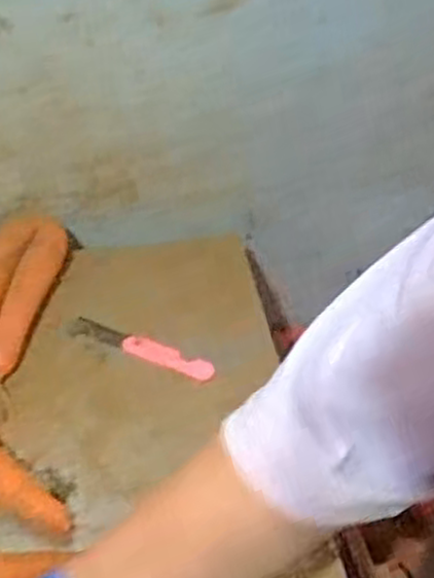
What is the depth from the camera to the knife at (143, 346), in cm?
72.4
